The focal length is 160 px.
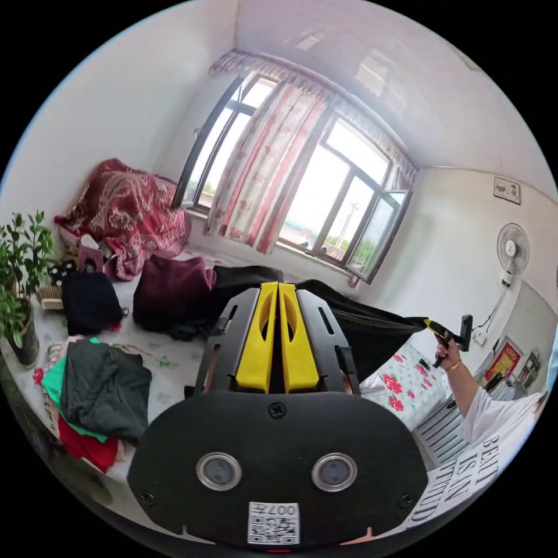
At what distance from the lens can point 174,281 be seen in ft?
1.759

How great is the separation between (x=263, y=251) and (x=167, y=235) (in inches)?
38.19

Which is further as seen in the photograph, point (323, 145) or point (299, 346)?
point (323, 145)

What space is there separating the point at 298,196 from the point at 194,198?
4.015ft

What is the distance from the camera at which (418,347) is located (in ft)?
4.695

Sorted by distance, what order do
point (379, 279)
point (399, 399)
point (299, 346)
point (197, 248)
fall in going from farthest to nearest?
point (379, 279) > point (197, 248) > point (399, 399) > point (299, 346)

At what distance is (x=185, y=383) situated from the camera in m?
0.439

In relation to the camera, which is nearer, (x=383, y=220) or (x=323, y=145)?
(x=323, y=145)

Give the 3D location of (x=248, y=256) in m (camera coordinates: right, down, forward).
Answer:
(-0.359, -0.310, 1.803)

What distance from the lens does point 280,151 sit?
4.398 ft

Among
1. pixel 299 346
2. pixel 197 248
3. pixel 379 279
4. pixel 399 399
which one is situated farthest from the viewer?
pixel 379 279

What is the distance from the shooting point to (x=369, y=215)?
2064mm

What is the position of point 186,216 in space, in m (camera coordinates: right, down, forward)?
(-0.967, -0.692, 1.446)

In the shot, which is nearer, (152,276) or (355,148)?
(152,276)

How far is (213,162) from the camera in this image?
1.434 m

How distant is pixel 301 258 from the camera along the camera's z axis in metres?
1.988

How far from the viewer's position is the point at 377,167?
5.889 ft

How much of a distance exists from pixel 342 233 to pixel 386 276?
886 mm

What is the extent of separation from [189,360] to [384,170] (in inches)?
121.07

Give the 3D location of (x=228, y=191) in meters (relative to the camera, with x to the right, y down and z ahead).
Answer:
(-0.511, -0.899, 1.406)

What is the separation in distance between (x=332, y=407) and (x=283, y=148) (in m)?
1.909

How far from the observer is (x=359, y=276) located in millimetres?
2102

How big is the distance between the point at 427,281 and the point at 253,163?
91.10 inches
